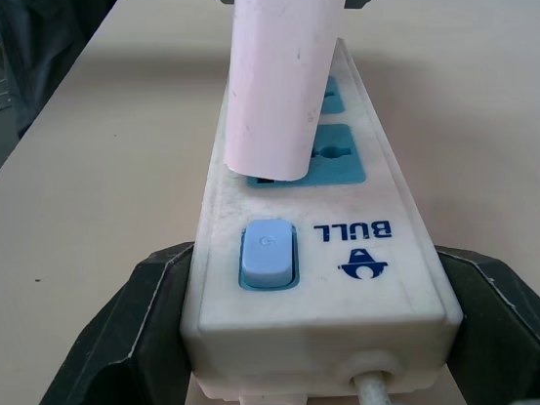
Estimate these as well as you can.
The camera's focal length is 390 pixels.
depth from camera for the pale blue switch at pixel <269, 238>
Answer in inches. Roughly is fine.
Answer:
3in.
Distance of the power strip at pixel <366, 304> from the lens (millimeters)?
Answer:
72mm.
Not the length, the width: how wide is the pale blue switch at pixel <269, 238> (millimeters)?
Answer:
10mm.
